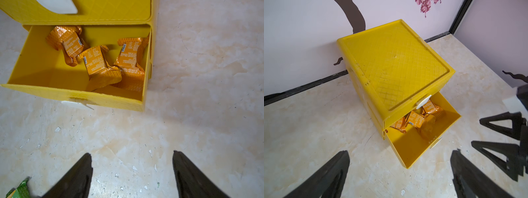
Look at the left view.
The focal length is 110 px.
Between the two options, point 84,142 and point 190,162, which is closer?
point 190,162

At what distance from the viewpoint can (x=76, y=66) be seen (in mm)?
205

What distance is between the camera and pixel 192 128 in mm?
228

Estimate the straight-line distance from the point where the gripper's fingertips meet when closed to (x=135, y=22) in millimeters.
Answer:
131

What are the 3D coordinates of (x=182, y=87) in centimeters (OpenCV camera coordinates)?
(11.6, -2.6, 25.0)

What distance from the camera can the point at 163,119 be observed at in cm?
24.1

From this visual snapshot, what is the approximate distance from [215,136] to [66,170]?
1.042ft

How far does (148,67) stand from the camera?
0.456ft

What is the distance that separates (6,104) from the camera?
317 millimetres

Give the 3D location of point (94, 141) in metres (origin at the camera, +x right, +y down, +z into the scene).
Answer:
(-0.085, 0.088, 0.253)

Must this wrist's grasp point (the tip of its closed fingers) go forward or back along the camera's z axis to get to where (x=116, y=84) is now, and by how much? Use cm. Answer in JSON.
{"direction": "forward", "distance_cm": 8.7}

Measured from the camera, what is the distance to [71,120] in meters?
0.274

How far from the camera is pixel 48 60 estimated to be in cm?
19.9

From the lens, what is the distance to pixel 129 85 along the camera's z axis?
7.10 inches

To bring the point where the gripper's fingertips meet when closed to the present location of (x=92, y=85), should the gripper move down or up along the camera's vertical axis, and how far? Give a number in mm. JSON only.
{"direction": "up", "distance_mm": 69}

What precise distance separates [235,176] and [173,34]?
30.6 centimetres

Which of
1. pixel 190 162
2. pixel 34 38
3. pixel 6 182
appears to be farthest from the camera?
pixel 6 182

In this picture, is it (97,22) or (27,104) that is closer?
(97,22)

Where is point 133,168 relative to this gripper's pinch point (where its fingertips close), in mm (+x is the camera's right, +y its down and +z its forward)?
(2, 83, 131)

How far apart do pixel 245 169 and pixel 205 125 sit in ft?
0.292

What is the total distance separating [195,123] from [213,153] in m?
0.057

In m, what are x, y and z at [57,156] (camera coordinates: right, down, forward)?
(-0.171, 0.122, 0.258)

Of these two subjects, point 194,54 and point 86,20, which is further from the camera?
point 194,54

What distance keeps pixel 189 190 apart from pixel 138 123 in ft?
0.563

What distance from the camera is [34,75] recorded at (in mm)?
179

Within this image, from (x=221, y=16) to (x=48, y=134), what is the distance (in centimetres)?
51.5

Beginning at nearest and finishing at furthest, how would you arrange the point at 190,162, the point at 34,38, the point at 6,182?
the point at 190,162 < the point at 34,38 < the point at 6,182
